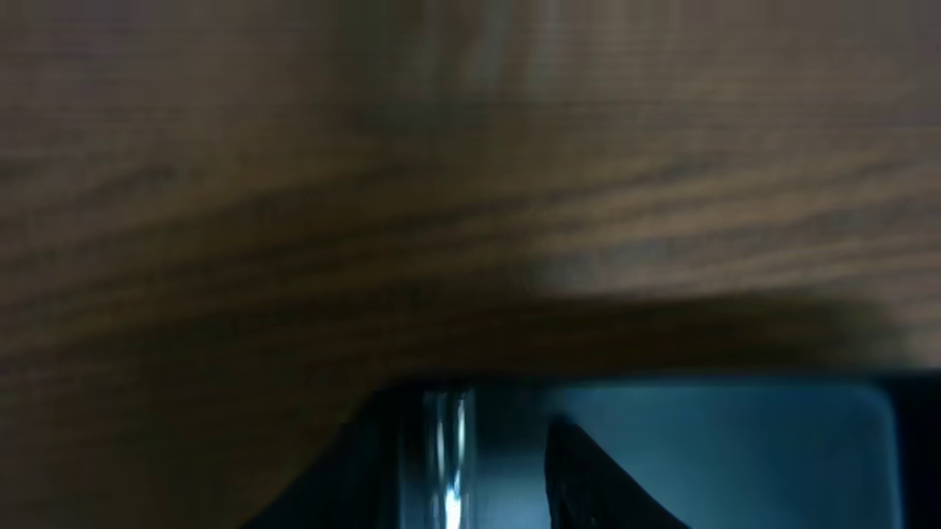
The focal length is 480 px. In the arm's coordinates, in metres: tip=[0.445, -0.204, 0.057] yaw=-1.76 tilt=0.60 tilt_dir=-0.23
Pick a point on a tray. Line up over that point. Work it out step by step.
Tray: pixel (735, 443)
Where the gripper would land: (458, 398)
Gap right in the image ~ 0.094 m
Gap up in the image ~ -0.012 m
Image right, in the arm's axes = (cos(yaw), sin(yaw)) = (cos(-1.76), sin(-1.76)) = (-0.188, -0.982)
Image up, in the arm's axes = (-sin(yaw), cos(yaw)) = (0.982, -0.188)
Move = gap right * image right + gap up * image up = 0.094 * (-0.188, -0.982) + (-0.012) * (0.982, -0.188) = (-0.029, -0.090) m
Target = tip + move = (0.445, -0.204) + (-0.029, -0.090) = (0.416, -0.294) m
Length of the move = sqrt((-0.029)**2 + (-0.090)**2) = 0.095 m
Lined up to begin with (within 0.02 m)? 0.095 >= 0.02, so no
